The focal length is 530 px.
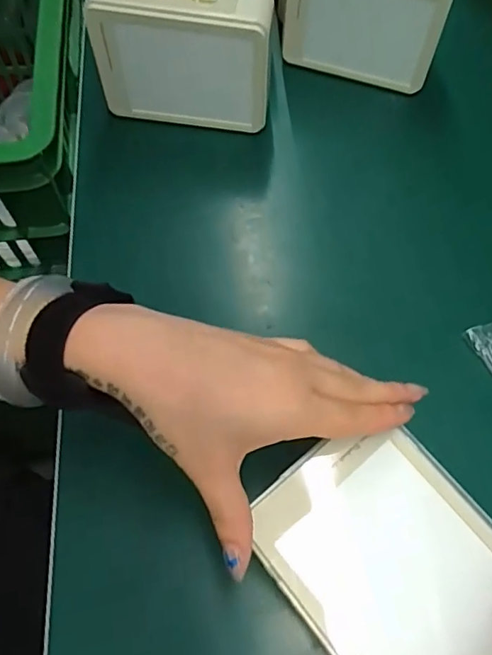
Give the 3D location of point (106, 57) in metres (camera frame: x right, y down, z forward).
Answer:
(-0.110, -0.216, 0.417)

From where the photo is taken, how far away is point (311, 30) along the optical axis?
1.490ft

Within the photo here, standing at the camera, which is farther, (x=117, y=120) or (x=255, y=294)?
(x=117, y=120)

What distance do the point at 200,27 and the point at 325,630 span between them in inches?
15.56

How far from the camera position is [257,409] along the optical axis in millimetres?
243

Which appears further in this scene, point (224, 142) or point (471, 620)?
point (224, 142)

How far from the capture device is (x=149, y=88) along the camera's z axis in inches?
17.10

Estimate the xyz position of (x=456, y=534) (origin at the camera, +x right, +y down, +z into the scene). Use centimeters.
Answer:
(11.3, 11.0, 28.0)

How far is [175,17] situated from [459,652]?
43.3 centimetres

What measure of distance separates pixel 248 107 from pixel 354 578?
1.162 feet

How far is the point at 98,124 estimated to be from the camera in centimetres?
47.2

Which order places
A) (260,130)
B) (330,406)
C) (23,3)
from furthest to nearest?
1. (23,3)
2. (260,130)
3. (330,406)

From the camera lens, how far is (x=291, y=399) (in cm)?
25.0

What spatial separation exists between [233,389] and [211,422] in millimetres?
18

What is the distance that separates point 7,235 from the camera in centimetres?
44.9

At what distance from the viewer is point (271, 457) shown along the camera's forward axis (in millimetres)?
290

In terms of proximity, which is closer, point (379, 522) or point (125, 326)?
point (125, 326)

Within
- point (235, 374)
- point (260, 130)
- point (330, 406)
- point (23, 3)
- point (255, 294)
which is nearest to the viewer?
point (235, 374)

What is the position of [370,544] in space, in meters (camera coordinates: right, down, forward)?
(0.067, 0.115, 0.284)

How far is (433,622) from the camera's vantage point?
267 millimetres

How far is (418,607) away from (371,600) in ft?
0.08

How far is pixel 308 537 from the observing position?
0.28 meters

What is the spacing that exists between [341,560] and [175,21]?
0.37m
